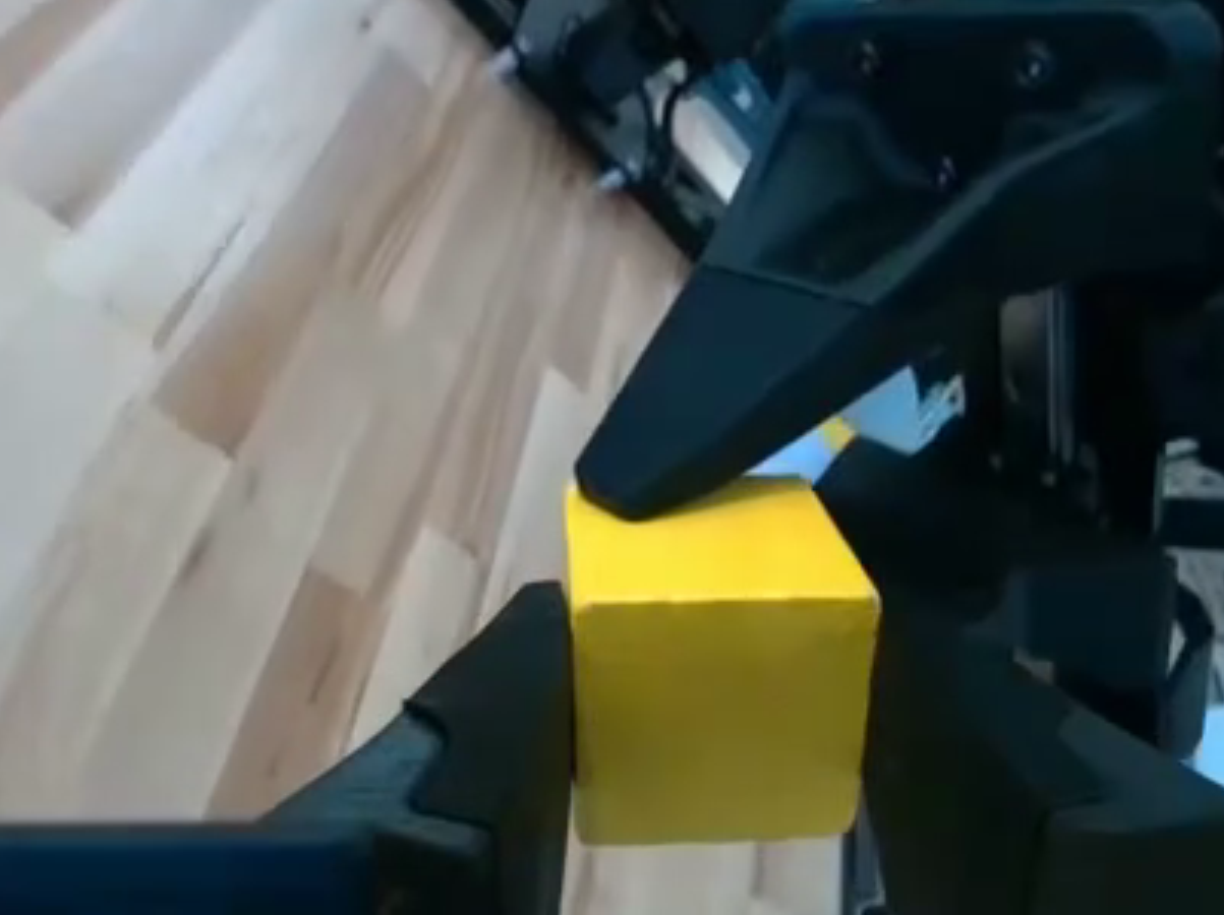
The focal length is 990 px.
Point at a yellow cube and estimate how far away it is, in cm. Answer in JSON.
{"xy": [715, 654], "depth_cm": 9.4}
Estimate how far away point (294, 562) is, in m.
0.392
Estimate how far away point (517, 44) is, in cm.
63.4
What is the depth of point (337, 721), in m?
0.381
